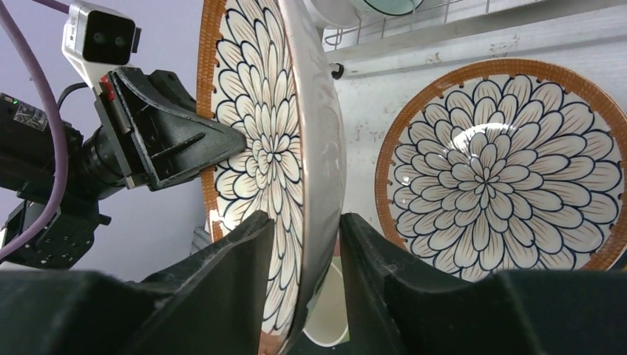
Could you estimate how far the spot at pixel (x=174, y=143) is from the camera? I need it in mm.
About 259 mm
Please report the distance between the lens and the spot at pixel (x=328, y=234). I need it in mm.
About 111 mm
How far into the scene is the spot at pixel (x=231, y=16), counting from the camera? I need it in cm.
About 19.5 cm
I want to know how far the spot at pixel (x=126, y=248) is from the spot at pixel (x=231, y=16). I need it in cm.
About 67.1 cm
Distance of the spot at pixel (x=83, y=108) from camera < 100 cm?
Yes
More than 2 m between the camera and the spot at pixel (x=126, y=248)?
No
